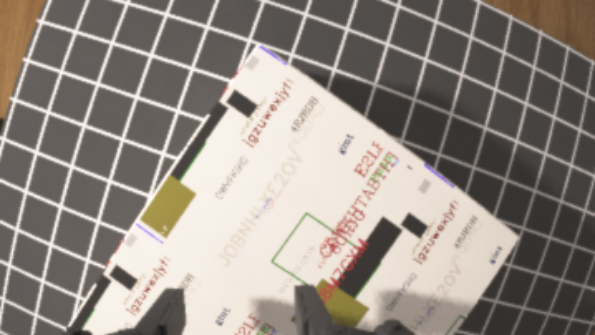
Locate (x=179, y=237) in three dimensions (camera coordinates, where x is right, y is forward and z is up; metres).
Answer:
(-0.044, 0.166, -0.027)

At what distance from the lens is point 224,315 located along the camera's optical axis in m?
0.169

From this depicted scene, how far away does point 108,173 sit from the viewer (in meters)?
0.217

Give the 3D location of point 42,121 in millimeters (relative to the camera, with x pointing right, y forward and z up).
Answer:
(-136, 211, 23)

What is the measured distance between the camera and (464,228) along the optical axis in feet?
0.580

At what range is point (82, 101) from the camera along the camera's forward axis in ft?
0.699

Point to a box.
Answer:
(279, 228)

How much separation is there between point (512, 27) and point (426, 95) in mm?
72

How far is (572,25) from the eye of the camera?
0.920 meters

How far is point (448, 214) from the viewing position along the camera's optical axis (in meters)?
0.176

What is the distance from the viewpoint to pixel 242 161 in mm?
166

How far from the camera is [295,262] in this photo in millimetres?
171
